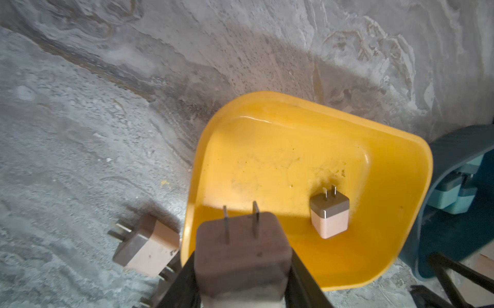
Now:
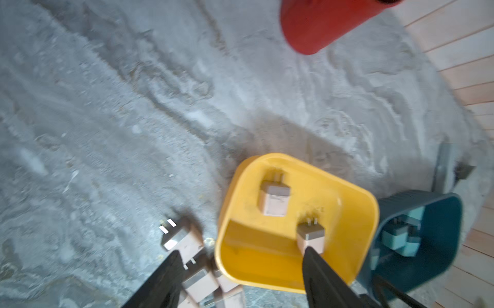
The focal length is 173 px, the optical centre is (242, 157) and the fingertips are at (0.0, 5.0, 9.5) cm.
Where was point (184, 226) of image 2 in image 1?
[141, 229]
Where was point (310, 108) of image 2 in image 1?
[316, 17]
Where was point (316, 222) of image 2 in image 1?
[336, 191]
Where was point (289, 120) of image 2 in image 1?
[283, 43]
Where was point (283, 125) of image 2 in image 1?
[273, 52]
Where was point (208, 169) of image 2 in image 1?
[164, 141]
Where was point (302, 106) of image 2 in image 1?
[302, 15]
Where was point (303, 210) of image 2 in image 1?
[317, 177]
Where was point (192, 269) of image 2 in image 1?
[170, 279]
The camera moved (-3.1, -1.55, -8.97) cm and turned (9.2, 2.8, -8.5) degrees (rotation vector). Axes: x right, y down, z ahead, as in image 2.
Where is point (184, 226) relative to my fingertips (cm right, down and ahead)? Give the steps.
Same point in image 1: (141, 229)
Lens distortion: small
Corrected for the turn = (141, 229) rotated by (-9.2, -2.8, 8.5) degrees = (108, 248)
Parallax in x = 108 - 184 = -76 px
Pixels from centre = 108 - 242 = -134 px
Depth = (focal length * move right - pixels from centre * move ahead) / parallax = (173 * (-3.1) - (-134) * (-8.97)) / (-76) = (-536.3 - 1201.98) / (-76) = -1738.28 / (-76) = 22.9 cm
Right of the camera ~ -7.7 cm
Down from the camera ~ 8.6 cm
Offset = (right, down, depth) - fingertips = (-7.7, 8.6, 22.9) - (0.0, 5.0, 9.5) = (-7.7, 3.6, 13.4) cm
Between the fingers? no
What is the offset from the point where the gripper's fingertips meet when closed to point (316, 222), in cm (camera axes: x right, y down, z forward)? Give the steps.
Same point in image 1: (336, 191)
Lens distortion: small, but non-square pixels can throw off triangulation
Depth ~ 31.1 cm
Right of the camera ~ 13.2 cm
Down from the camera ~ 10.9 cm
Offset = (right, down, depth) - fingertips = (13.2, 10.9, 31.1) - (0.0, 5.0, 9.5) = (13.2, 5.9, 21.6) cm
Between the fingers? no
